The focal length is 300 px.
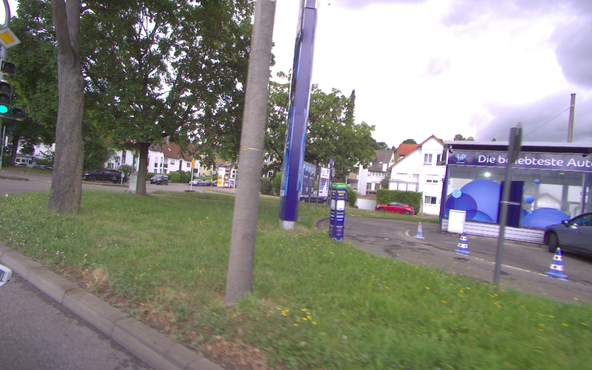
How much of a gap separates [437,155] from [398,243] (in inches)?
1356

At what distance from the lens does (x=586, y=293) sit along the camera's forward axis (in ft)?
19.1

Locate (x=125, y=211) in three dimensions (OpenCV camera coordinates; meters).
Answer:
(-5.09, 0.50, 9.00)

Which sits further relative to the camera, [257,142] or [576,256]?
[576,256]

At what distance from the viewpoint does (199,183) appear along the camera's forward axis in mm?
64788

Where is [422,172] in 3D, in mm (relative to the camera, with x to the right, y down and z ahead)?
(16750, -2702, 40633)

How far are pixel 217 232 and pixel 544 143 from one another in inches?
510

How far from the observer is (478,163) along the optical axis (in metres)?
13.6

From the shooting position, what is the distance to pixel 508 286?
569cm

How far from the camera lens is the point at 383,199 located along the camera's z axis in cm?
3608

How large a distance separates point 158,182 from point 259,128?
165ft

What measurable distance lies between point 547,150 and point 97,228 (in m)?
15.9

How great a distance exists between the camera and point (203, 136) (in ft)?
41.8

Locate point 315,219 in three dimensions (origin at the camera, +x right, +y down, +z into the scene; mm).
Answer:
(766, 1102, 13060)

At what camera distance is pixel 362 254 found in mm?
6230

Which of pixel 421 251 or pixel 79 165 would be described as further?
pixel 421 251

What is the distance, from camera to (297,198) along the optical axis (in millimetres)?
8878

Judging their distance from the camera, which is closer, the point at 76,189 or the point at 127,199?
the point at 76,189

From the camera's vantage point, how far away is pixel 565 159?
487 inches

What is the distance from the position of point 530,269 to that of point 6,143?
38.0 metres

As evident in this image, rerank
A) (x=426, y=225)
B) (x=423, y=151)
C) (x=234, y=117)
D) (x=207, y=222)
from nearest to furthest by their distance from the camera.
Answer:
(x=207, y=222)
(x=234, y=117)
(x=426, y=225)
(x=423, y=151)

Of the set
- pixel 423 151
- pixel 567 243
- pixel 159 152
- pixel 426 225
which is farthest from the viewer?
pixel 159 152

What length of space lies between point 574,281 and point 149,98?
43.8ft
